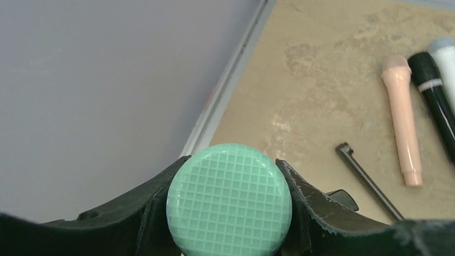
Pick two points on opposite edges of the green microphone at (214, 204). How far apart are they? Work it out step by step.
Actual span ≈ 4.3 cm
Edge pixels: (166, 204), (291, 204)
Apparent span = 291 − 166 = 125 px
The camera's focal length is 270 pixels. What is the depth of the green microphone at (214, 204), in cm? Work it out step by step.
Depth = focal length × actual span ÷ apparent span = 270 × 4.3 ÷ 125 = 9.3 cm
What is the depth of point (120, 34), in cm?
34.3
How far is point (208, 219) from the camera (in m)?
0.089
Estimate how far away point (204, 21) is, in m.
0.505
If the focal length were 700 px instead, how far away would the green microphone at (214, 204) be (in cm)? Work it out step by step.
Depth = focal length × actual span ÷ apparent span = 700 × 4.3 ÷ 125 = 24.1 cm
